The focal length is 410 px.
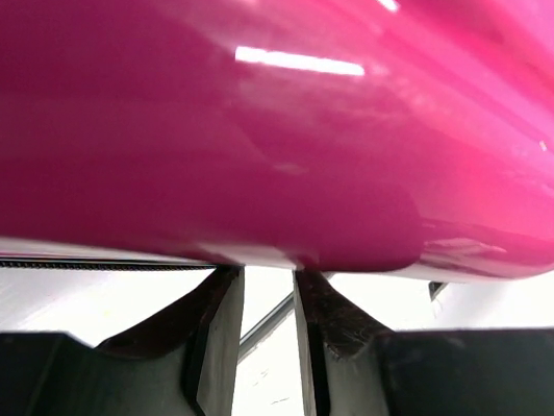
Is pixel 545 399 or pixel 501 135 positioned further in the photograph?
pixel 501 135

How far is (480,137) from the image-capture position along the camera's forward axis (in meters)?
0.07

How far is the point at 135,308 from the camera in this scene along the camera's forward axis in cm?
24.6

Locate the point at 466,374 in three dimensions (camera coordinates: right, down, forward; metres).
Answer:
(0.015, 0.013, 0.032)

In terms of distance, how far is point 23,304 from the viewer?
212mm

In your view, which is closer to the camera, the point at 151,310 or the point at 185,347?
the point at 185,347

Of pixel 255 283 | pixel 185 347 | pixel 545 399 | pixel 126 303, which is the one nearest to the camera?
pixel 545 399

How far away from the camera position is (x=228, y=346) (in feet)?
0.38

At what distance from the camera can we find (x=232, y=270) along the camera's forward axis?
0.13 meters

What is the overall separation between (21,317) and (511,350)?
0.24 metres

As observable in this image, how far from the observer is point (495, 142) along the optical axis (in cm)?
7.4

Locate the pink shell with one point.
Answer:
(260, 120)

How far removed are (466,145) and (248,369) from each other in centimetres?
25.7

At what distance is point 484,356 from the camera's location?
0.03 m

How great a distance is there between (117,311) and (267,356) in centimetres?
11.6

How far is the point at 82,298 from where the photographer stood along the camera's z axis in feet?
0.75

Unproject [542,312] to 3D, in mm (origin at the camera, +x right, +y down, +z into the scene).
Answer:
(386, 151, 576)
